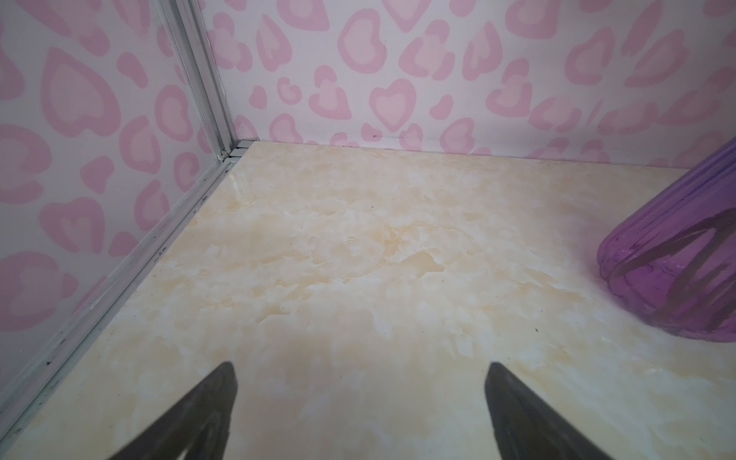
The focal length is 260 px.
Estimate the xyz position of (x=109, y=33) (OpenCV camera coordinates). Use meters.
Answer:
(-0.268, -0.198, 0.277)

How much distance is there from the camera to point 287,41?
371 mm

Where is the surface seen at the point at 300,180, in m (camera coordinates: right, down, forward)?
(-0.081, -0.064, 0.359)

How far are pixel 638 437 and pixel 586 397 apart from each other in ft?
0.09

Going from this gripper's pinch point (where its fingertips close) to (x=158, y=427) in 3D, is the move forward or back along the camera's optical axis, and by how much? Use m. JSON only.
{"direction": "back", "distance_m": 0.028}

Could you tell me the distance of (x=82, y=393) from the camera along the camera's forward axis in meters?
0.18

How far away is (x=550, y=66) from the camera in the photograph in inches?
14.20

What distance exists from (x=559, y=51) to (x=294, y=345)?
0.47m

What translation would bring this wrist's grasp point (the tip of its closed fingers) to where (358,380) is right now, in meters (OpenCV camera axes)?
(0.001, 0.050, 0.091)

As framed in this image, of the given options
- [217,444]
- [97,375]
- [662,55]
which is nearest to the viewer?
[217,444]

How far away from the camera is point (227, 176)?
1.186ft

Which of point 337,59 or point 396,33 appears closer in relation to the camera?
point 396,33

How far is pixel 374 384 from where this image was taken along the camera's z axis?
183 mm

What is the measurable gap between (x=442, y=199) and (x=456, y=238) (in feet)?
0.22

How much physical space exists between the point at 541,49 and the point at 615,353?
357 mm

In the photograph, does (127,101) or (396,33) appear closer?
(127,101)

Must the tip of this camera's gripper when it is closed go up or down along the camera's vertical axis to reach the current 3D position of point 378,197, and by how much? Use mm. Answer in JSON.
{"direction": "up", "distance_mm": 89}

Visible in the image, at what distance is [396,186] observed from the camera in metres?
0.35

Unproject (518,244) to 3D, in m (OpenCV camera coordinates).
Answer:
(0.175, 0.015, 0.279)

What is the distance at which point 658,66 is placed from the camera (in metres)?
0.35

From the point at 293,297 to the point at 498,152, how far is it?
40.7 cm

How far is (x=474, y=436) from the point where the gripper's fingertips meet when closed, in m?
0.12

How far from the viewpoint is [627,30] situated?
1.080 feet

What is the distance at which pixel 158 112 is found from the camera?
0.34 meters

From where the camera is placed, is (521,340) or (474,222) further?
(474,222)

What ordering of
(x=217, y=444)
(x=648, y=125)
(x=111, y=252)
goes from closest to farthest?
(x=217, y=444)
(x=111, y=252)
(x=648, y=125)

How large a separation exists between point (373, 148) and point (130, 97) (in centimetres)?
32.7
